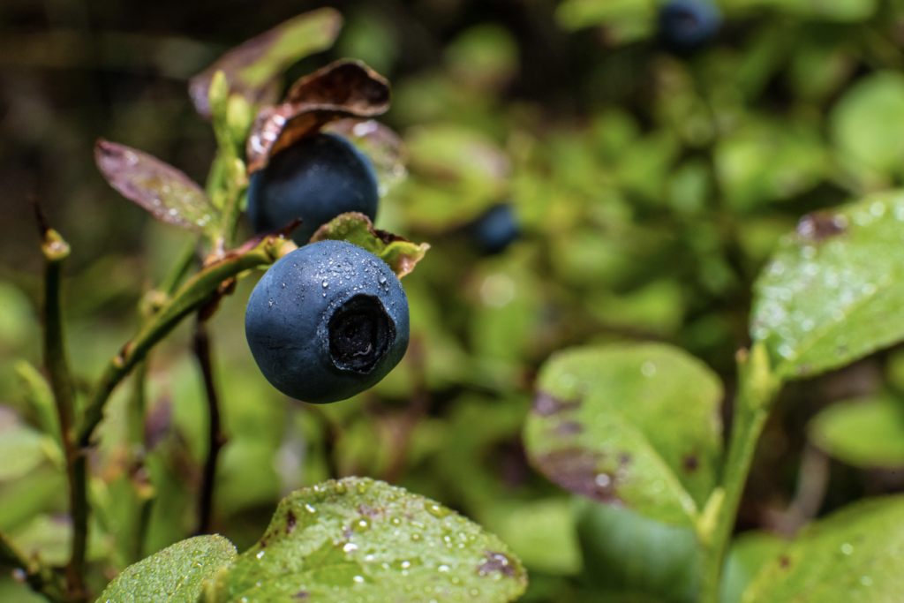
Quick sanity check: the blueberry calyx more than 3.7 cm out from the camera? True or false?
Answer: true
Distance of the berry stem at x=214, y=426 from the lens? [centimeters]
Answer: 5.9 cm
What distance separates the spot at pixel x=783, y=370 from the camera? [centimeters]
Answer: 5.9 cm
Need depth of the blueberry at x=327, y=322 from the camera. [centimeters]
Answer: 4.6 cm
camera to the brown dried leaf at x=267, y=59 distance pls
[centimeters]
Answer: 6.2 cm
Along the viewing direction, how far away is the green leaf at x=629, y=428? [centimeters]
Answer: 6.5 cm
